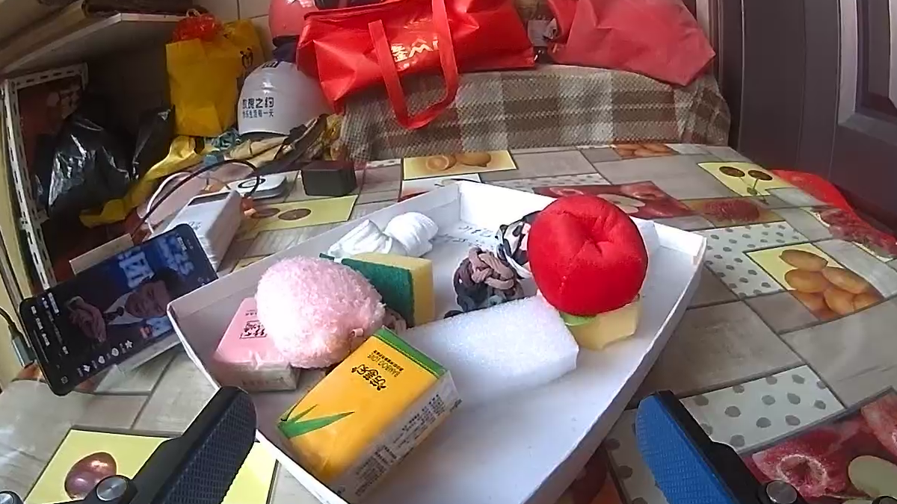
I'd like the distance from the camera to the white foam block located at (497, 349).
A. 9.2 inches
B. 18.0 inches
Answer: A
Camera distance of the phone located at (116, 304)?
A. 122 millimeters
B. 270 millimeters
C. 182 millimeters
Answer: B
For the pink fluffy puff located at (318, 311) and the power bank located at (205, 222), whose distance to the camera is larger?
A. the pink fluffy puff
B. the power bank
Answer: B
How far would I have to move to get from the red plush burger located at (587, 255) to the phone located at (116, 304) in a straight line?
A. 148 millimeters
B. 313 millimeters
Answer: B
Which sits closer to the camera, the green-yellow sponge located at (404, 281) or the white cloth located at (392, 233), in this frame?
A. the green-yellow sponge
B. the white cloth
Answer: A
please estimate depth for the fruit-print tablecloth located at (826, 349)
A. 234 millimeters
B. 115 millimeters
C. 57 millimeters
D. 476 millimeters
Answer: A
